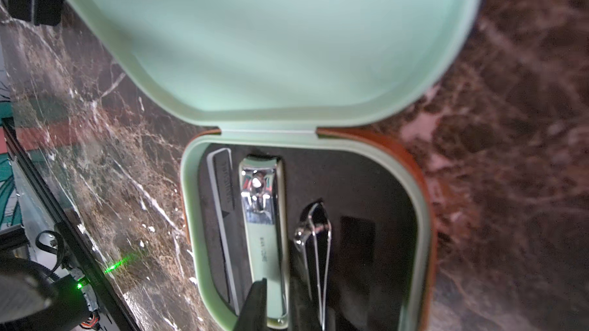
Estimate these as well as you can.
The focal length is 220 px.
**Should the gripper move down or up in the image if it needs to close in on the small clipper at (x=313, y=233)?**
up

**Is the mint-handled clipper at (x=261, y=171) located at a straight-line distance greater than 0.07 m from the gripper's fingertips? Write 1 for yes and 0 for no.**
0

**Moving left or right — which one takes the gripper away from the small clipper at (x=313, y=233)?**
left

